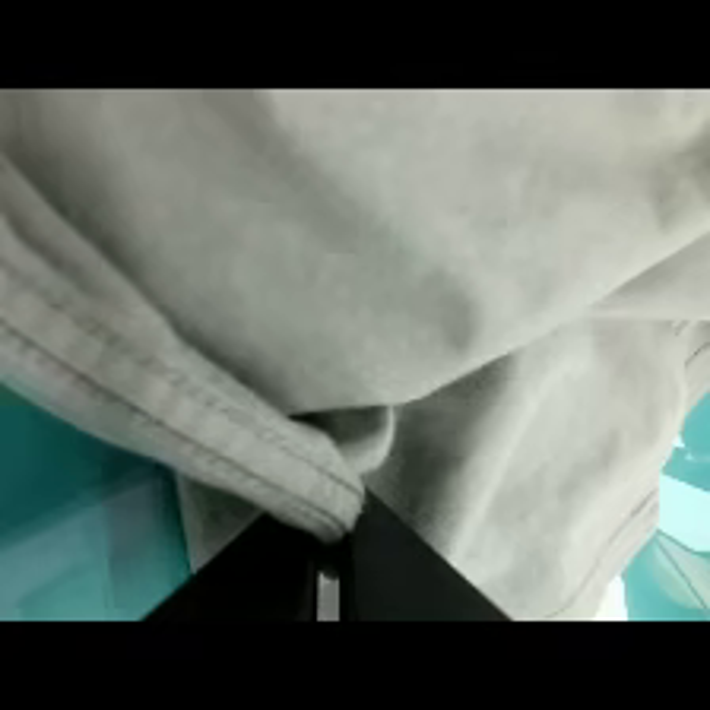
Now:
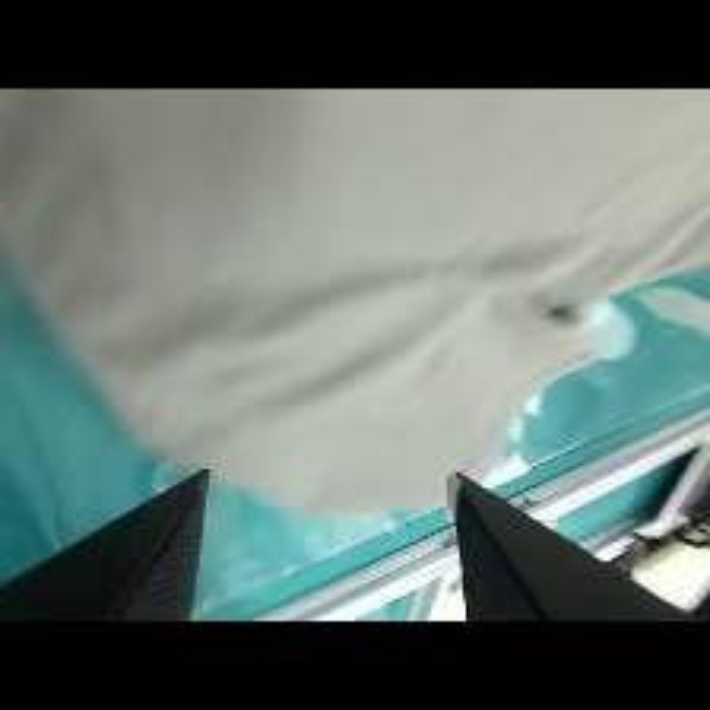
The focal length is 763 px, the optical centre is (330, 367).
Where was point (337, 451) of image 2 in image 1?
out of view
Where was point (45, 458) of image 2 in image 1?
out of view
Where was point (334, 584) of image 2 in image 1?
out of view
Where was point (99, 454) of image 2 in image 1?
out of view
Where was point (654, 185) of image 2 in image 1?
out of view
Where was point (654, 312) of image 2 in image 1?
out of view
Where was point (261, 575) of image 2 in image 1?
out of view
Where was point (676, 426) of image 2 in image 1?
out of view
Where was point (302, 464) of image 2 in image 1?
out of view
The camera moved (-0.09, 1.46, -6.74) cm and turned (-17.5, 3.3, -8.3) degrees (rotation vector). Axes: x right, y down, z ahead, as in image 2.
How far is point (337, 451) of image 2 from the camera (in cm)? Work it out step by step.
Same point in image 1: out of view, so can't triangulate
Depth ≈ 37.7 cm
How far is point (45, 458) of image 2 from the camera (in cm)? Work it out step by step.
Same point in image 1: out of view, so can't triangulate
Depth ≈ 27.6 cm
